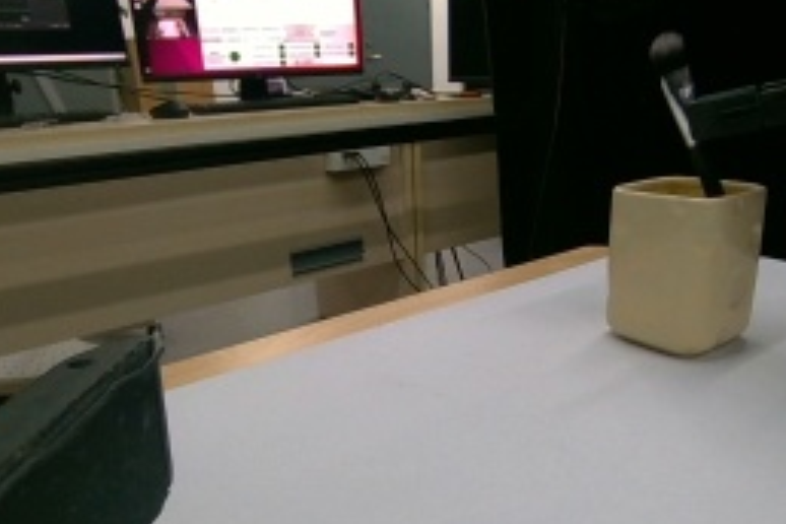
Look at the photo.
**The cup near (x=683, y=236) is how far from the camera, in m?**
about 0.42 m

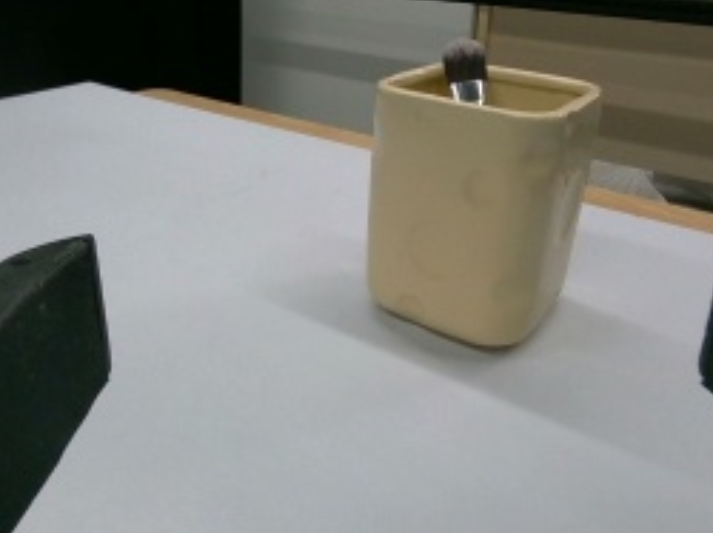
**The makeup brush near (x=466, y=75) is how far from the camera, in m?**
about 0.30 m

